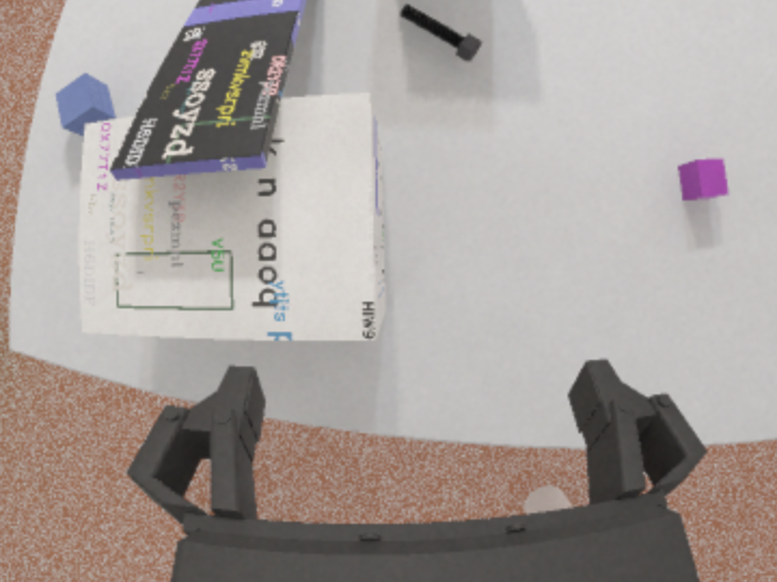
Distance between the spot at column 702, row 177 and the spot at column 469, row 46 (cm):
13
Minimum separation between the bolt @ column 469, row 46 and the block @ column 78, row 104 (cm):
16
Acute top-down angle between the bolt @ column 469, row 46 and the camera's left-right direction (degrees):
35
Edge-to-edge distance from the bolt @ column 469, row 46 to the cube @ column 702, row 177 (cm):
12
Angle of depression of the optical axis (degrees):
86
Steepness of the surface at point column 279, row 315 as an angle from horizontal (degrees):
0
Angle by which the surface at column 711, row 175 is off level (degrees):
2
